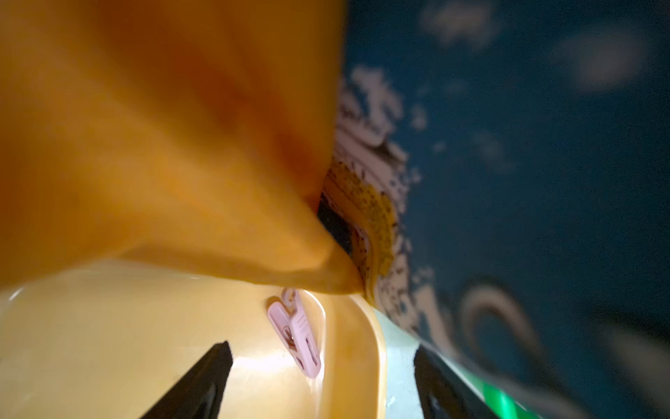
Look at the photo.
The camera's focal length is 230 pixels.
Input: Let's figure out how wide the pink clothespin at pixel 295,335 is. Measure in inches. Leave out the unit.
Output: 0.9
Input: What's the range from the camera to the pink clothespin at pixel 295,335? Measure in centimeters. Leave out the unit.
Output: 17.4
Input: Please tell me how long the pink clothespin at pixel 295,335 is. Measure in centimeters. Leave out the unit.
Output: 6.4
